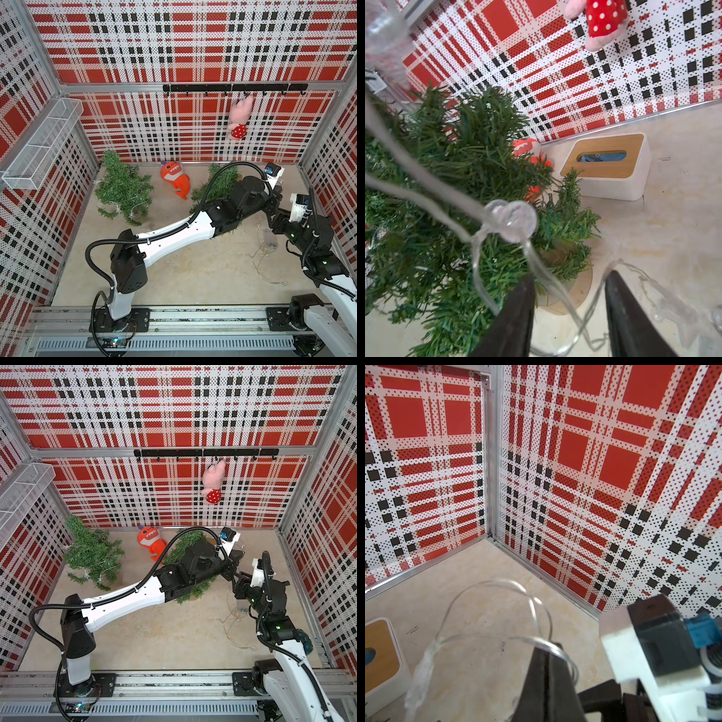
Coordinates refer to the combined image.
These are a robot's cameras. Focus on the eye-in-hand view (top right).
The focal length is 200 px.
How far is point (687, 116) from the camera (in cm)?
47.2
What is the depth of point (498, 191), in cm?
17.4
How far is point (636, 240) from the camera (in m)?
0.341
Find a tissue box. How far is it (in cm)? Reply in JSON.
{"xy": [607, 167], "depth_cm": 40.2}
